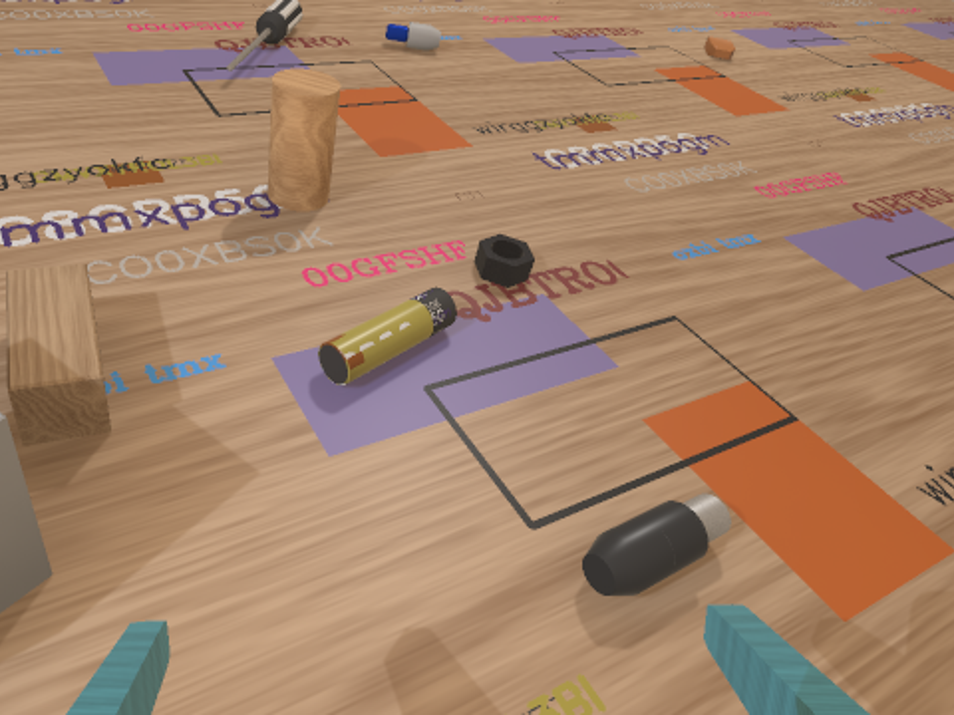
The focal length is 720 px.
[INFO] the block at pixel (x=54, y=354) L/R of the fingertips: Left
[INFO] fingertip aim correction toward the nut at pixel (x=499, y=267): 4.1 centimeters right, then 3.0 centimeters up
[INFO] forward reach from the fingertips to the plug at pixel (x=654, y=545): 6.4 centimeters
[INFO] fingertips to the nut at pixel (x=499, y=267) along approach axis: 17.7 centimeters
